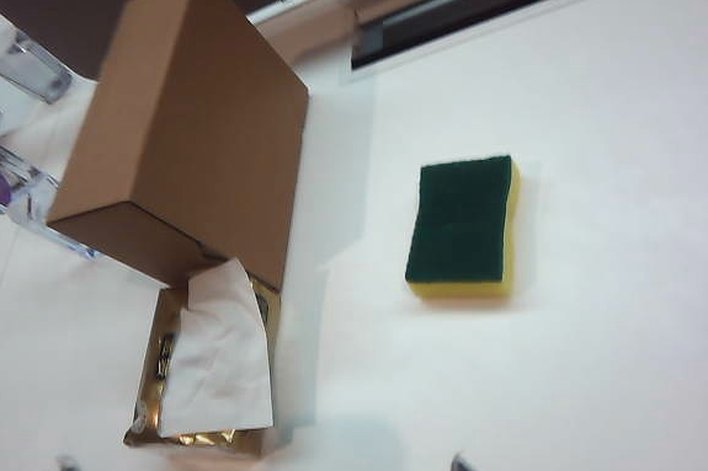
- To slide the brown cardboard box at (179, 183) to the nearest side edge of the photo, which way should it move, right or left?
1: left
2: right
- 1: left
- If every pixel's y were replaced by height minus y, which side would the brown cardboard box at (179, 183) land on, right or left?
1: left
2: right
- 1: left
